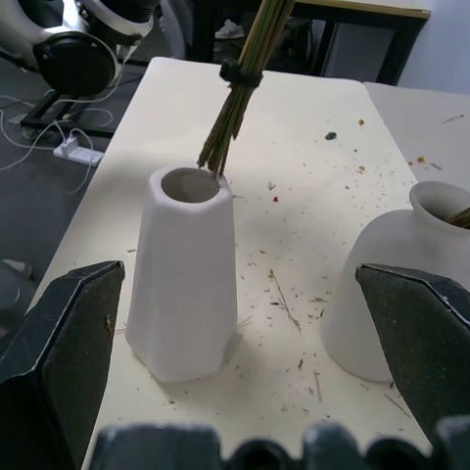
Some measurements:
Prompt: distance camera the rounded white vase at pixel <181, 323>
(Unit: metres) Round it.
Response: 0.22

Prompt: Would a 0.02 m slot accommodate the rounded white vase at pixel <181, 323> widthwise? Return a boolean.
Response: false

